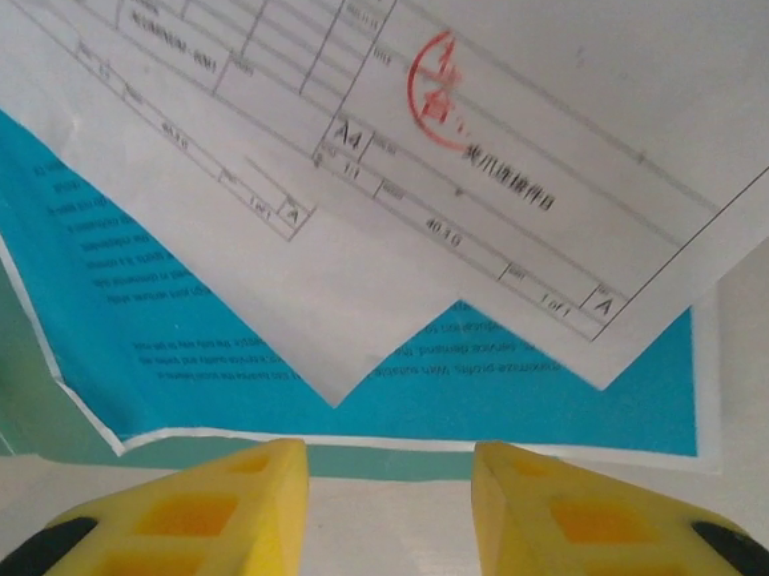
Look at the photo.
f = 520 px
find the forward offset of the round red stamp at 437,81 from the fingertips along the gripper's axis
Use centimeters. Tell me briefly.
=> 4.8 cm forward.
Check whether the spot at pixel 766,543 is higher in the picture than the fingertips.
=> No.
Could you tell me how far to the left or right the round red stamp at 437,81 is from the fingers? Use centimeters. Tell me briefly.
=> 1.0 cm to the right, roughly.
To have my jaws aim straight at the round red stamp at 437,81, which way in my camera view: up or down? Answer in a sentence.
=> Head up to aim at the round red stamp at 437,81.
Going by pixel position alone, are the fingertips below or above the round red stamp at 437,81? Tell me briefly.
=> The fingertips appear below the round red stamp at 437,81 in the image.
